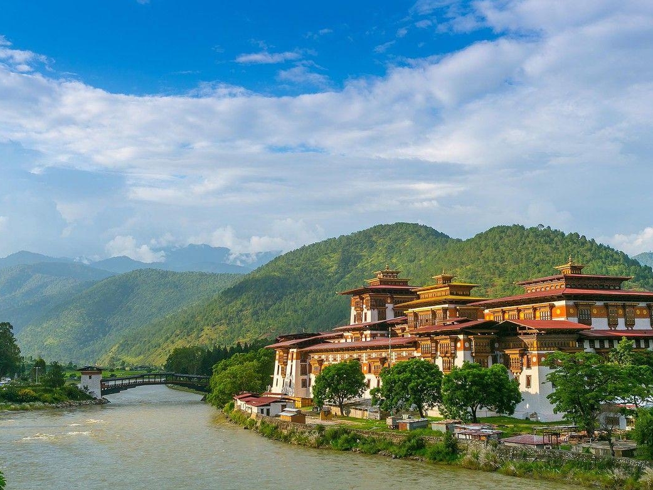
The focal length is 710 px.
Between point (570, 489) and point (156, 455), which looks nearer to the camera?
point (570, 489)

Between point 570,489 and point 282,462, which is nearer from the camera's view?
point 570,489

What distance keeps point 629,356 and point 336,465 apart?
2798 centimetres

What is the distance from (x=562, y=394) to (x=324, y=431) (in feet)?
67.5

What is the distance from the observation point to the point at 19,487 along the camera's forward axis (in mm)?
44293

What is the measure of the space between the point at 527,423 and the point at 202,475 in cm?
2620

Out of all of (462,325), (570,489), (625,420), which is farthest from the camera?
(462,325)

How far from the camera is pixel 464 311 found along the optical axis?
74249 millimetres

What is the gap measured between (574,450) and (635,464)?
4.53m

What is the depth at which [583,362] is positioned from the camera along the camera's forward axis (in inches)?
1807

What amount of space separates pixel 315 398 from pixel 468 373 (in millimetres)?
20464

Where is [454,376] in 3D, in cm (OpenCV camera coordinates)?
(1011, 1041, 5554)

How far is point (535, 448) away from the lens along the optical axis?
42.8 meters

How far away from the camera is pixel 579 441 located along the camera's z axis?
44.8 m

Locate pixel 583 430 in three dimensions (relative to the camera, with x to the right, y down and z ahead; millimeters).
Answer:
(17259, 12499, 47201)

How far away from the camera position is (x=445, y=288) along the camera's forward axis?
7715 centimetres

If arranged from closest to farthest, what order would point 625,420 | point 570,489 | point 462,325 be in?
point 570,489
point 625,420
point 462,325

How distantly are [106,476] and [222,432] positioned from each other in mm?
23123

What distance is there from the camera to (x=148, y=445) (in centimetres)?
6203

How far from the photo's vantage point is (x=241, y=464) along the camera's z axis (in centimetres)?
5063

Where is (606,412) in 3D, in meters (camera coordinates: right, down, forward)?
(19.01, 11.36, 47.56)

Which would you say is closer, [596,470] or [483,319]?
[596,470]

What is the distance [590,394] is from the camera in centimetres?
4338
